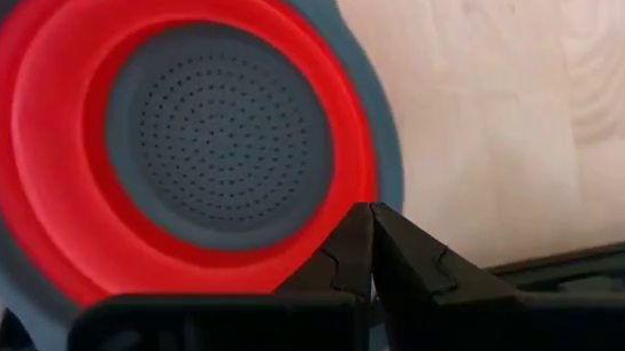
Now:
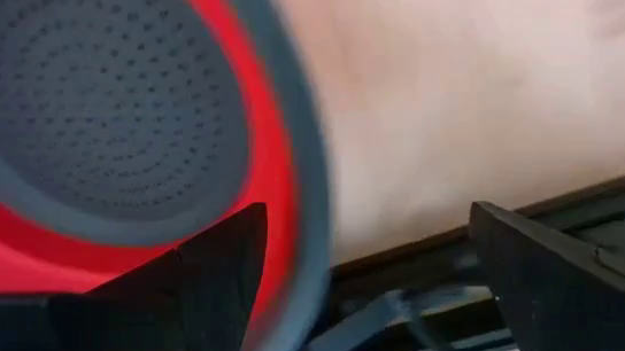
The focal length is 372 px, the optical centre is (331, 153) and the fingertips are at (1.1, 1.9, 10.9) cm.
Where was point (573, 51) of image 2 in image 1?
[559, 151]
